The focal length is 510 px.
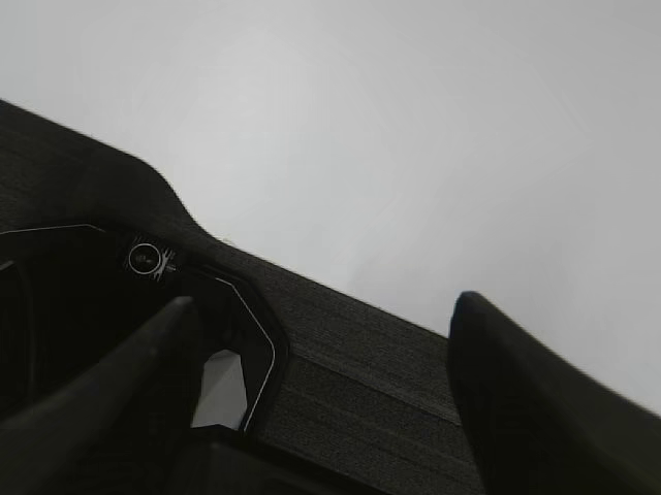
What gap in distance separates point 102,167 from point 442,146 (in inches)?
33.25

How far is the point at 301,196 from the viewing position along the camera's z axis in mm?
271

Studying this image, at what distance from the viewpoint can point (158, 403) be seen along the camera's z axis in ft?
0.306

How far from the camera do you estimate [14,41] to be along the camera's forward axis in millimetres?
272

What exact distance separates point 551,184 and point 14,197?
3.240 ft

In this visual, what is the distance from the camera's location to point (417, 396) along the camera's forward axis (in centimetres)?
95.8

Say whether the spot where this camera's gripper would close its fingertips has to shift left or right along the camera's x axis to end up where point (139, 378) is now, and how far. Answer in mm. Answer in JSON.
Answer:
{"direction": "left", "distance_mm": 31}

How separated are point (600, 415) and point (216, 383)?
0.718m

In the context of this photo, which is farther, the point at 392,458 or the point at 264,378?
the point at 392,458

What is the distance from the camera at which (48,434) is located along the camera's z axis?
68 millimetres

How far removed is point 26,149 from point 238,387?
0.605 metres

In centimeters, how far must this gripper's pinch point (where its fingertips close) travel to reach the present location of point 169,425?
4.0

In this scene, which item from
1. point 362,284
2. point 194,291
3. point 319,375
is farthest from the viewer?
point 319,375

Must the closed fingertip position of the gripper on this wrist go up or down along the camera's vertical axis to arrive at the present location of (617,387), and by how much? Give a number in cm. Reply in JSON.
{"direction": "down", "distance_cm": 5.9}

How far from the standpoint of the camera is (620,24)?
28.0 centimetres

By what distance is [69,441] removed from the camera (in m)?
0.067

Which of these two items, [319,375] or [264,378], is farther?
[319,375]

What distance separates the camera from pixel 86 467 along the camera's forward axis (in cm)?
6.6

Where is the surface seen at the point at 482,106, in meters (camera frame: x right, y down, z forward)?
(0.081, -0.066, 0.276)

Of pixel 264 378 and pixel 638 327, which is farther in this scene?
pixel 264 378

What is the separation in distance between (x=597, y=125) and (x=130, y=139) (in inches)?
9.88

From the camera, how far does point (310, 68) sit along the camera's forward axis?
0.275 meters

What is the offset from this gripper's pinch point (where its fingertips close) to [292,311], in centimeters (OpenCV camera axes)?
(-7.4, 13.3, 83.6)

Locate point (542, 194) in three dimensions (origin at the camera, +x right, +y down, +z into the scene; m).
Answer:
(0.113, -0.018, 0.274)

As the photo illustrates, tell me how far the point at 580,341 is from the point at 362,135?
160 mm

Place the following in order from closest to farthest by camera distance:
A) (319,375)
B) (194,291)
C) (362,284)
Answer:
(362,284)
(194,291)
(319,375)

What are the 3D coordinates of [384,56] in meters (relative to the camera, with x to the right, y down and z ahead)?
(0.028, -0.094, 0.276)
